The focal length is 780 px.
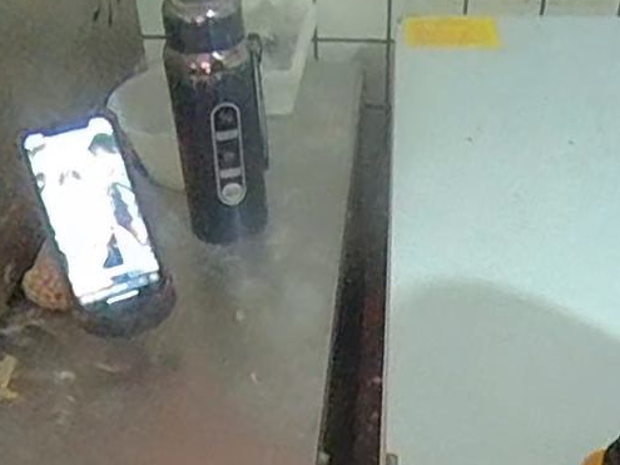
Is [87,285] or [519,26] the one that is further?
[519,26]

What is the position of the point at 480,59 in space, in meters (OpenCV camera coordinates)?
(0.190, -0.193, 0.862)

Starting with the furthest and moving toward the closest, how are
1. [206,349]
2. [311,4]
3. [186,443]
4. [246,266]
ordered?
1. [311,4]
2. [246,266]
3. [206,349]
4. [186,443]

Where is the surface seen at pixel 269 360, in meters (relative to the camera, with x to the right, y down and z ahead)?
(-0.031, 0.100, 0.614)

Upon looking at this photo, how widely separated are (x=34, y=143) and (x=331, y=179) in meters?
0.320

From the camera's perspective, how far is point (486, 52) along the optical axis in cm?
85.6

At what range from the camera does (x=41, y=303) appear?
0.657 m

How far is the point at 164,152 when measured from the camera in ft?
2.610

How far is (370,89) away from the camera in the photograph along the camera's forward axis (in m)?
1.081

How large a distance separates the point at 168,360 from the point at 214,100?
21.3cm

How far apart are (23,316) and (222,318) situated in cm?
16.8

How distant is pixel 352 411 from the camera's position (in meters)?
0.634

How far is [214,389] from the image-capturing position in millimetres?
594

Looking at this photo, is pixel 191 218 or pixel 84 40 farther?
pixel 84 40

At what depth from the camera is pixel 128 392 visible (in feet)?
1.953

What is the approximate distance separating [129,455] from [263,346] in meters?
0.132

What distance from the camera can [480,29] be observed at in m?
0.875

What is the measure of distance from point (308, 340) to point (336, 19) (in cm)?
56.8

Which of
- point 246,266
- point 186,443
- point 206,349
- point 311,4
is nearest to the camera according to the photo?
point 186,443

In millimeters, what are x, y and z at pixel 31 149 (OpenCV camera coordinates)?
(-213, -63, 603)

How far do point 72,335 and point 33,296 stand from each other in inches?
1.92

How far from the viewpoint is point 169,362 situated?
0.614 metres
